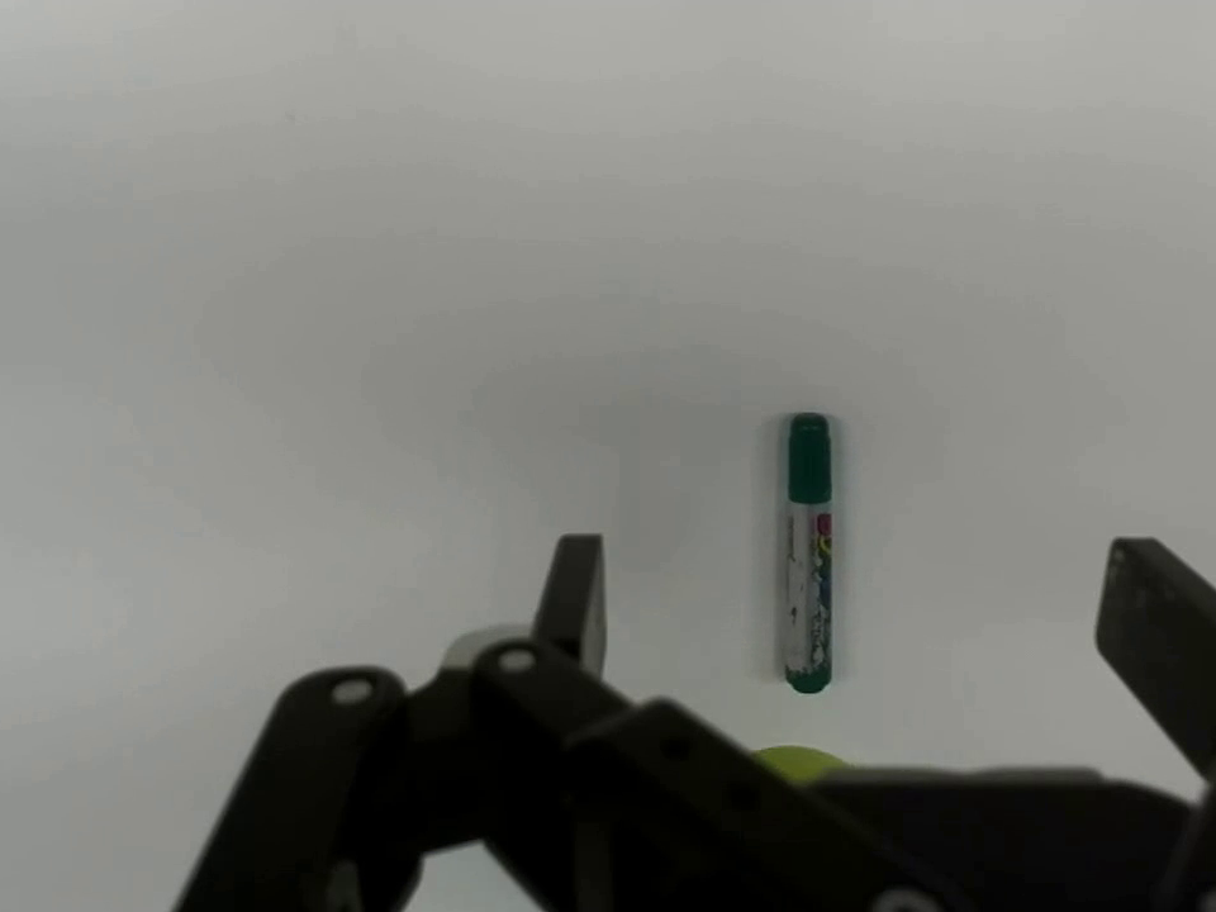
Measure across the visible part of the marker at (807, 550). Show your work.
Actual span ≈ 11.9 cm
Edges: (807, 413), (807, 692)
Apparent span = 692 − 413 = 279 px
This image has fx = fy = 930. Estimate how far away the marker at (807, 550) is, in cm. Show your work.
Depth = focal length × actual span ÷ apparent span = 930 × 11.9 ÷ 279 = 39.7 cm
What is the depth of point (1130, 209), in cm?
35.0
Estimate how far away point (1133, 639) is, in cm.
15.1
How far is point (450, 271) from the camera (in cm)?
34.8
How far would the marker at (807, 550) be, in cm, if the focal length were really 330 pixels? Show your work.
Depth = focal length × actual span ÷ apparent span = 330 × 11.9 ÷ 279 = 14.1 cm
